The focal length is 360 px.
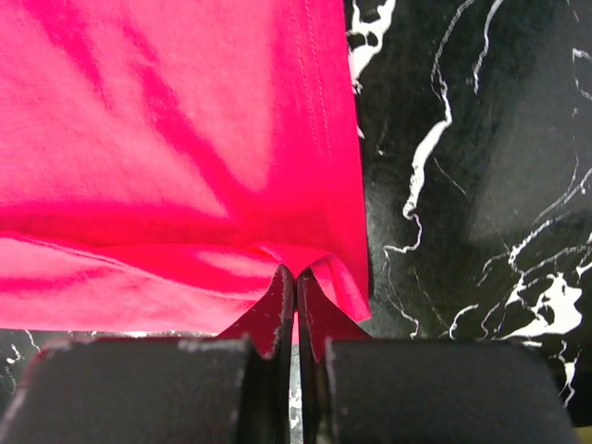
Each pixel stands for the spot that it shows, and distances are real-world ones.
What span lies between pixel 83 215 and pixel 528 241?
235 mm

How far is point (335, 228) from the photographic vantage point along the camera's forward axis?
186 millimetres

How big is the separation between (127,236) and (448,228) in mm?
173

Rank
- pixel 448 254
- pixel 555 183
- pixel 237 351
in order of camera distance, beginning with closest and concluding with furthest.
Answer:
pixel 237 351 < pixel 555 183 < pixel 448 254

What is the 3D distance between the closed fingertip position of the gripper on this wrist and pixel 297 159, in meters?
0.06

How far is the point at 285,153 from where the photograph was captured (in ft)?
0.57

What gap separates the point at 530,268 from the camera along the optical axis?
182 mm

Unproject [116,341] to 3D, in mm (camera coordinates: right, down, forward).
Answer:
(-17, 11, 34)

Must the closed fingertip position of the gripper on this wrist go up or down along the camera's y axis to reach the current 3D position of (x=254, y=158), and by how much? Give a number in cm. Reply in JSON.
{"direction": "up", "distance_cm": 5.2}

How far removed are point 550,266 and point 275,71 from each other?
16.4 centimetres

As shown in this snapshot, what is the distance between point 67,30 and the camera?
16.1 cm

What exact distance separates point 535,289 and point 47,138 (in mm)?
266

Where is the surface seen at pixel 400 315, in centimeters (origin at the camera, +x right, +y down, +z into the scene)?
(5.9, 5.2, 20.9)

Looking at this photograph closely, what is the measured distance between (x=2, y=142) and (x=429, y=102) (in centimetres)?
21.6

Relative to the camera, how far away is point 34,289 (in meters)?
0.22

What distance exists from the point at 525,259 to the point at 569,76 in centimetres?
8.6

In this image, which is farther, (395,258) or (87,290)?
(87,290)

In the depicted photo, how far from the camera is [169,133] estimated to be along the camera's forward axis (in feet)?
0.58

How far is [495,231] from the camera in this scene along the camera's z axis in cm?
17.6

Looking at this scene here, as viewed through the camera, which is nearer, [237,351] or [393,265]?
[237,351]

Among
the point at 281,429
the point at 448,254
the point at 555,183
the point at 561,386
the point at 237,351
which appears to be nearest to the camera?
the point at 237,351

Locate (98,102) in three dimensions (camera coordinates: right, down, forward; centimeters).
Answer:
(-9.7, -6.0, 17.3)

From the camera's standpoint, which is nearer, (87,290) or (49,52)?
(49,52)

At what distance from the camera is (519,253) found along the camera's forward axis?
180 mm

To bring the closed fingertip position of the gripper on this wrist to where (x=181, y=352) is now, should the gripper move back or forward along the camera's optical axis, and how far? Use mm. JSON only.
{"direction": "back", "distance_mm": 116}

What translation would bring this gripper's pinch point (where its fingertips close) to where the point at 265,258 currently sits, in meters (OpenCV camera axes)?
(-0.016, -0.002, 0.040)

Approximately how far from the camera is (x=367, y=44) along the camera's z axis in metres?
0.15
